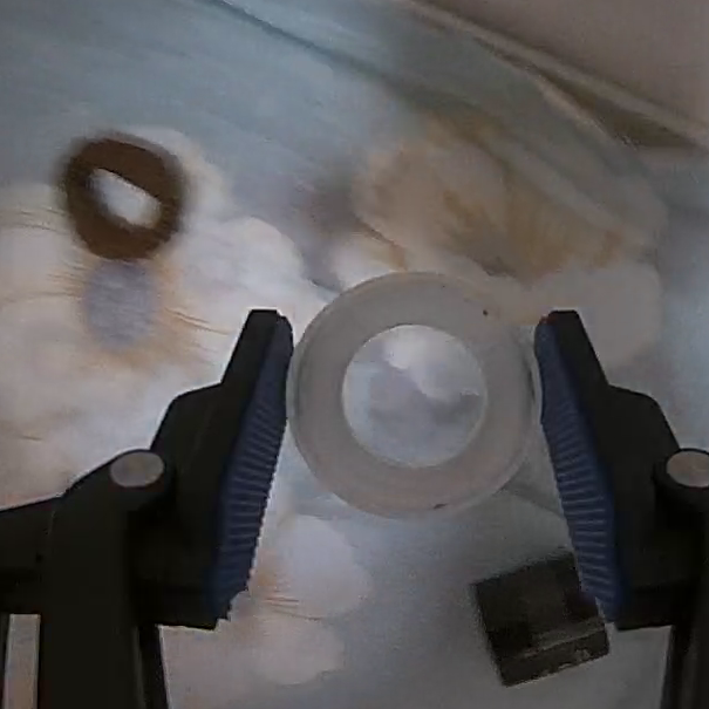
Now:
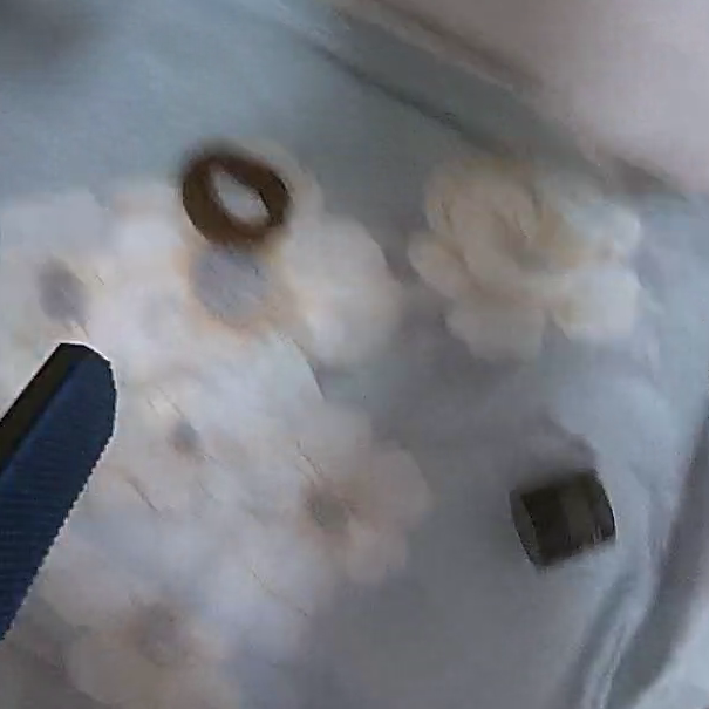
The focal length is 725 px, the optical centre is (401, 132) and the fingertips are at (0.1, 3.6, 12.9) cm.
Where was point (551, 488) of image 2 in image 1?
[518, 576]
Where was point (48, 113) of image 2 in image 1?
out of view
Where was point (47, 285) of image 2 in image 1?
out of view
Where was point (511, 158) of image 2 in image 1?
[473, 125]
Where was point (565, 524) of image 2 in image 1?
[529, 627]
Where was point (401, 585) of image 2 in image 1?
[331, 692]
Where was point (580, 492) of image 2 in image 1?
[554, 583]
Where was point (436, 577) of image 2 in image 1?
[375, 685]
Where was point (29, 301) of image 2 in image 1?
out of view
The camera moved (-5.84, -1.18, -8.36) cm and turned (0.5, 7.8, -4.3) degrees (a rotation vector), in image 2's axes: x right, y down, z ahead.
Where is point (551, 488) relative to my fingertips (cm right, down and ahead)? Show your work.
In image 1: (518, 576)
Lens distortion: noticeable, but triangulation still works here
Without the rotation = (518, 576) rotated by (-0.5, -7.8, 4.3) degrees = (385, 584)
Parallax in x = 385 - 551 = -166 px
Pixels from centre = 385 - 401 = -16 px
Depth = (focal length × move right - pixels from centre × move ahead) / parallax = (725 × (-5.84) - (-16) × (-8.36)) / (-166) = (-4234 - 133.76) / (-166) = -4367.76 / (-166) = 26.3 cm
Right of the camera ≈ 6.1 cm
Down from the camera ≈ 14.4 cm
Offset = (right, down, depth) - fingertips = (6.1, 14.4, 26.3) - (0.1, 3.6, 12.9) = (6.0, 10.8, 13.4) cm
Between the fingers? no
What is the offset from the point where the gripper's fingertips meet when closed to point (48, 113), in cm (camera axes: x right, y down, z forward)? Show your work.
In image 1: out of view, so can't triangulate
Depth ≈ 31.2 cm
Right of the camera ≈ -16.6 cm
Down from the camera ≈ -0.9 cm
Offset = (right, down, depth) - fingertips = (-16.6, -0.9, 31.2) - (0.1, 3.6, 12.9) = (-16.7, -4.5, 18.3) cm
Between the fingers? no
